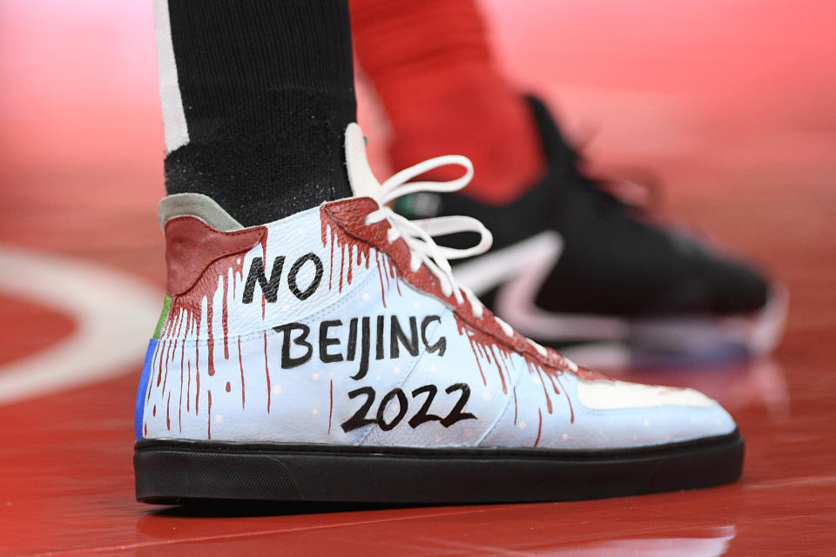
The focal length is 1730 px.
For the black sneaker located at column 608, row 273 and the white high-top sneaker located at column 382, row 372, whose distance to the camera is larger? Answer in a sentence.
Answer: Given the black sneaker located at column 608, row 273 and the white high-top sneaker located at column 382, row 372, the farther one from the lens is the black sneaker.
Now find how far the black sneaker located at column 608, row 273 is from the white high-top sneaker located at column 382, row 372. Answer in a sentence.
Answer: The black sneaker located at column 608, row 273 lies at a distance from the white high-top sneaker located at column 382, row 372 of about 47.2 centimetres.
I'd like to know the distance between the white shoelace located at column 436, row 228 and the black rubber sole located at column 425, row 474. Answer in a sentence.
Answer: A straight line from the white shoelace located at column 436, row 228 to the black rubber sole located at column 425, row 474 would be 13.8 centimetres long.
